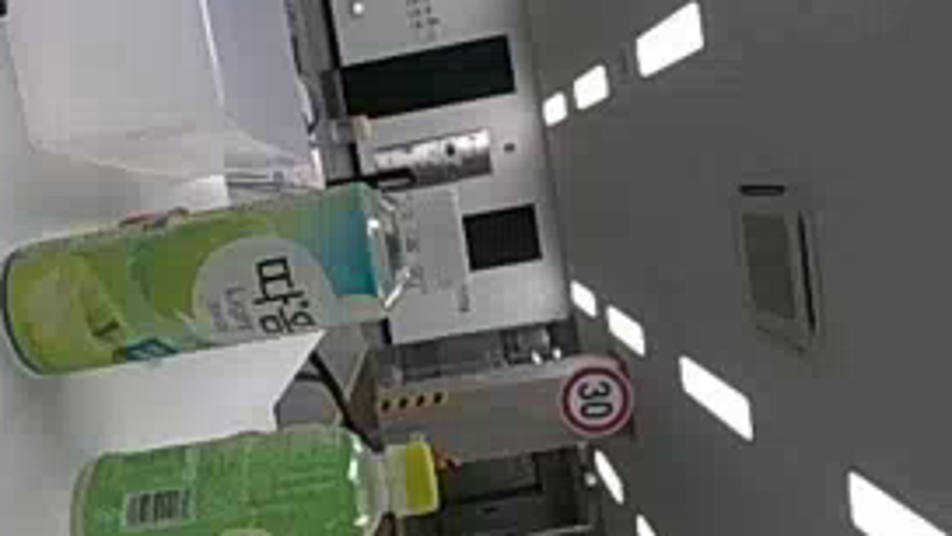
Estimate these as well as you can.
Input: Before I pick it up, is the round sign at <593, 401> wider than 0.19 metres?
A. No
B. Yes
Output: B.
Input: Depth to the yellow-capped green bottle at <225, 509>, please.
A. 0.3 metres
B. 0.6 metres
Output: A.
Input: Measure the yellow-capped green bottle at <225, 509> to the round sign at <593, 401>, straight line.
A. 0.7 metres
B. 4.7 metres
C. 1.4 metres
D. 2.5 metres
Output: B.
